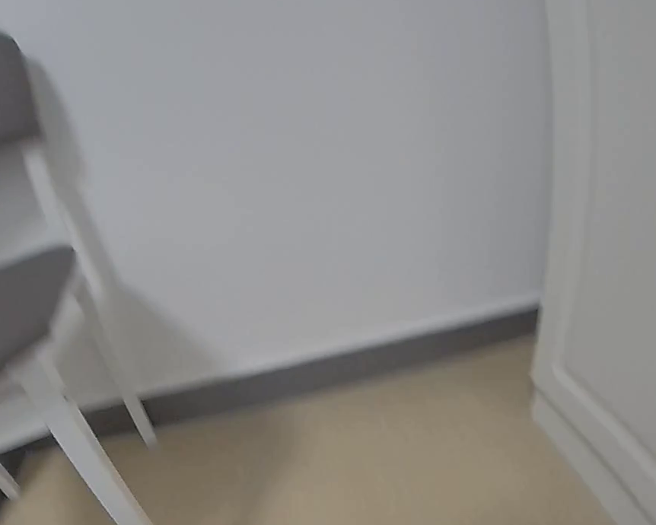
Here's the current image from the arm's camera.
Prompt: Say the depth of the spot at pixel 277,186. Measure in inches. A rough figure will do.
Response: Its depth is about 25 in.

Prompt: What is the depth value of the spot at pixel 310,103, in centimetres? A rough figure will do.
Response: The depth is 62 cm.

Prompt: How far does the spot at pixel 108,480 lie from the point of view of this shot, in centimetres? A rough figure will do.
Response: Close to 29 cm.

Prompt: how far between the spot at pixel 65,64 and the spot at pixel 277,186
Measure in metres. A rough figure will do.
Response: That's roughly 0.38 m.

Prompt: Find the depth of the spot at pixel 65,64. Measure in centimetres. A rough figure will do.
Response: That's 50 cm.

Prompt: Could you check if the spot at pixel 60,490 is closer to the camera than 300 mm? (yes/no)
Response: no

